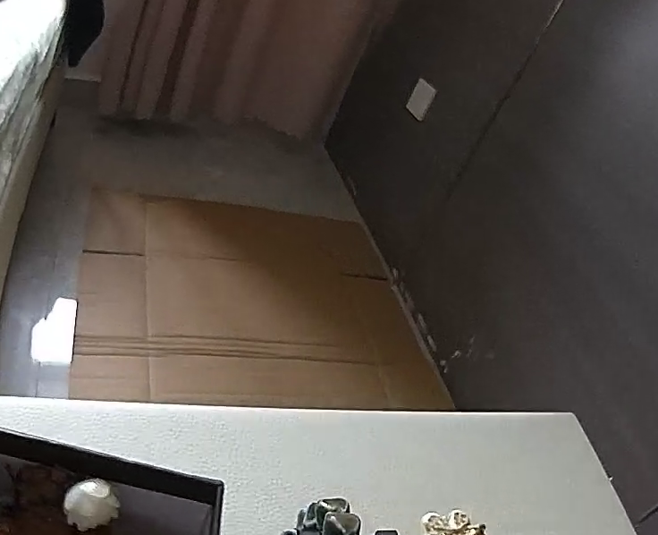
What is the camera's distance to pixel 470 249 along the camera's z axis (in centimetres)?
104.8

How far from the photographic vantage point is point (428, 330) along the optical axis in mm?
1131

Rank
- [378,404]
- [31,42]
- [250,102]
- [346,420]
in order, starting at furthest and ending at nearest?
[250,102]
[378,404]
[31,42]
[346,420]

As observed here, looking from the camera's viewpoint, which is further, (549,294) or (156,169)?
(156,169)

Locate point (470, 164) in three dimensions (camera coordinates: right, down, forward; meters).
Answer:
(0.280, -0.218, 1.081)

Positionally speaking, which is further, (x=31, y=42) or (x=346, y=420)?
(x=31, y=42)

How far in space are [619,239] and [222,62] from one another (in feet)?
3.667

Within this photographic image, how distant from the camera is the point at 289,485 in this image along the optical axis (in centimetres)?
24.7

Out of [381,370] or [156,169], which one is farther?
[156,169]

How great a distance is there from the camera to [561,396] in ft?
2.566

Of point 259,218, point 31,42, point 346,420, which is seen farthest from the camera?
point 259,218

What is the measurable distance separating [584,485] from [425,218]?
0.922m

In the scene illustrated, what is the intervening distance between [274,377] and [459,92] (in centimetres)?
72.4

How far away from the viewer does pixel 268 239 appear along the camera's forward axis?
1.235 meters

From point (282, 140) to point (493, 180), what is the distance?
839 mm

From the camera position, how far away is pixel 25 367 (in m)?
0.747

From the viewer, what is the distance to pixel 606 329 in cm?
73.1

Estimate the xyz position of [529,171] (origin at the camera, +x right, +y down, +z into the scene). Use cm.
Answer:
(34.9, -18.4, 92.9)

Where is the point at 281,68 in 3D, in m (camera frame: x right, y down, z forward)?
(-0.134, -0.571, 1.490)

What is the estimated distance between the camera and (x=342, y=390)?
942 mm

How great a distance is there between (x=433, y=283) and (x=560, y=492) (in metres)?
0.846

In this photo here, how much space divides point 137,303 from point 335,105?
969 mm

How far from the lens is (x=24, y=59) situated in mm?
637
